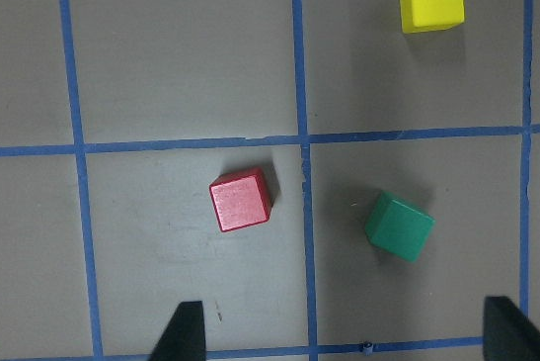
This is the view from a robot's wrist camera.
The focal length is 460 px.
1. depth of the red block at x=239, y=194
43.9 centimetres
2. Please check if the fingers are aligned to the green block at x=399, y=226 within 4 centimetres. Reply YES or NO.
NO
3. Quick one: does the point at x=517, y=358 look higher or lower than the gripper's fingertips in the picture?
lower
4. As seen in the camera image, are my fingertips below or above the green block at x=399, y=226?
below
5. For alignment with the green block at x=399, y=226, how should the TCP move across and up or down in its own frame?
right 7.8 centimetres and down 5.5 centimetres
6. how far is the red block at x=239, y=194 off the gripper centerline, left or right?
left 7.7 centimetres
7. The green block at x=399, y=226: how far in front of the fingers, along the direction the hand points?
28.3 centimetres
